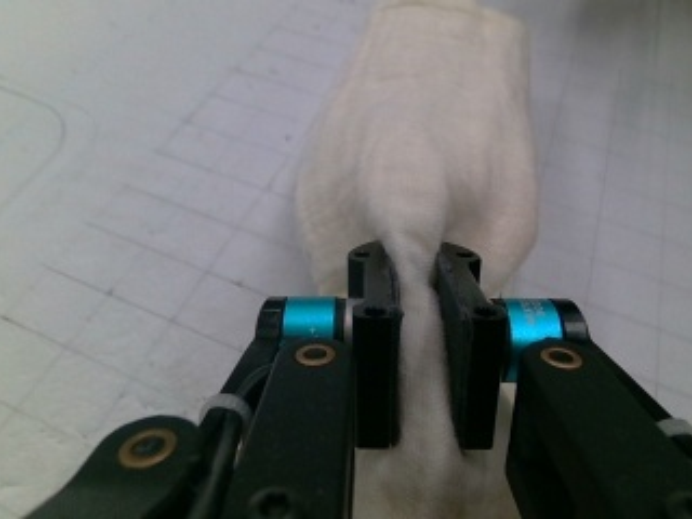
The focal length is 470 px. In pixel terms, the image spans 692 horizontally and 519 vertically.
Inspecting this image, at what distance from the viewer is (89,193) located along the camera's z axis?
175mm

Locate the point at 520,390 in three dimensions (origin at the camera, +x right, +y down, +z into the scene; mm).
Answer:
(26, 20, 70)

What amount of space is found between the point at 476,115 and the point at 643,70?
151 millimetres

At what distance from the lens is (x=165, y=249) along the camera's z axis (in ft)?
0.530

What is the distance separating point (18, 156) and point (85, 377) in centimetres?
10.1

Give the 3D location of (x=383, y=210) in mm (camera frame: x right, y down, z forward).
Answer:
(8, -10, 99)

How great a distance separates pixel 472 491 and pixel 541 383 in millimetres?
30

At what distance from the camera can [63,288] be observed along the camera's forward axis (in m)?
0.153

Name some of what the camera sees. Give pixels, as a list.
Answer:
- cloth (424, 163)

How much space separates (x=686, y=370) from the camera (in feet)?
0.462

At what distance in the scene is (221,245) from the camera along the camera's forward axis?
163 millimetres

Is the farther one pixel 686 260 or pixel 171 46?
pixel 171 46

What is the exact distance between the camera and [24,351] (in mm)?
141

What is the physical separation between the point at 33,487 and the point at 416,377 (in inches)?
4.14

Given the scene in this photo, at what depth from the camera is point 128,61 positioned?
0.718ft

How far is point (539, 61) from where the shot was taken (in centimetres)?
22.8

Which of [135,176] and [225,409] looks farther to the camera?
[135,176]

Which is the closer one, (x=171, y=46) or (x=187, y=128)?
(x=187, y=128)
